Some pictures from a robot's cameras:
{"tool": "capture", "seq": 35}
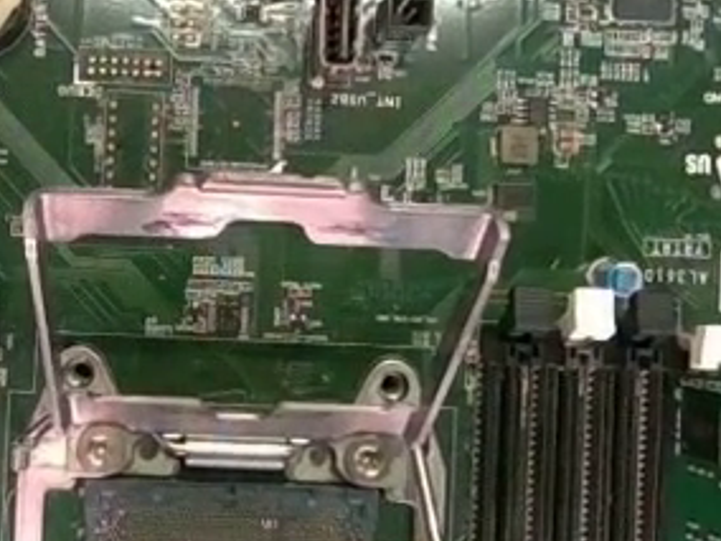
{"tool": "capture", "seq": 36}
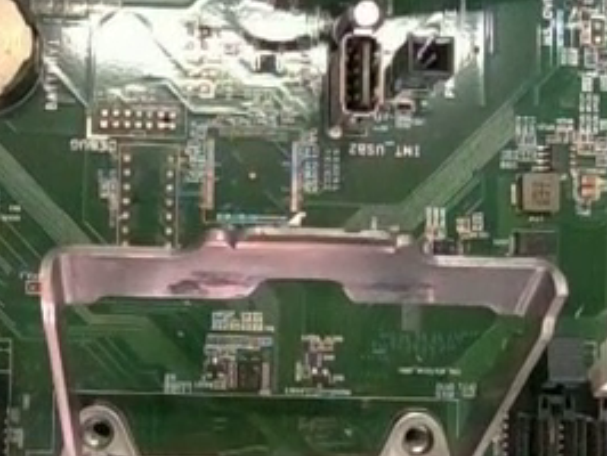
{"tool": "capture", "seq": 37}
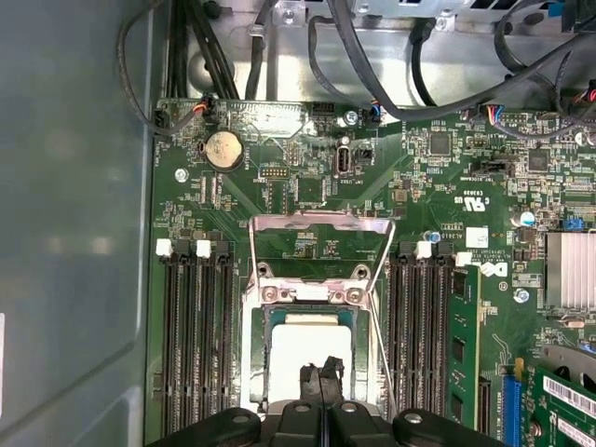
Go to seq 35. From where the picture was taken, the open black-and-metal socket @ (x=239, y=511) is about 7 inches away.
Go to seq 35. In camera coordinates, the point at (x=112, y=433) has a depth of 7 inches.
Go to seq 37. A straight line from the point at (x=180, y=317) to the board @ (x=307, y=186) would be 4 inches long.
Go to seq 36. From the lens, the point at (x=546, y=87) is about 7 inches away.
